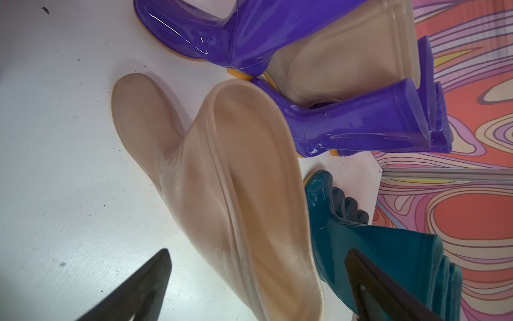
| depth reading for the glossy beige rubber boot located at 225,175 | 95 millimetres |
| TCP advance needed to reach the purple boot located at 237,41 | 255 millimetres |
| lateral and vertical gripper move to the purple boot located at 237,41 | 29 millimetres to the left; 112 millimetres up |
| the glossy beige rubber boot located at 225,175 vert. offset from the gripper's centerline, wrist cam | 37 millimetres up |
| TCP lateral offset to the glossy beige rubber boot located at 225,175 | 17 millimetres to the left |
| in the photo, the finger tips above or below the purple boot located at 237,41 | below |
